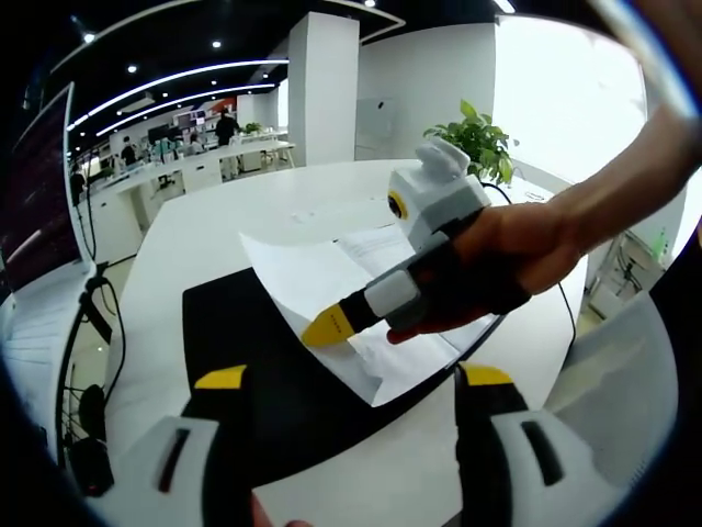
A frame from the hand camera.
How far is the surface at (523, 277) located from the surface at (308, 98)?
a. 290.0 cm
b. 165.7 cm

a. 290.0 cm

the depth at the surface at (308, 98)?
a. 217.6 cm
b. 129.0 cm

a. 217.6 cm

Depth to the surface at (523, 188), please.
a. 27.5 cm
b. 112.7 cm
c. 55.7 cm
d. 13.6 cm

b. 112.7 cm

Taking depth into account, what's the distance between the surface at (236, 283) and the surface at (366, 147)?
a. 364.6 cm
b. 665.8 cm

a. 364.6 cm

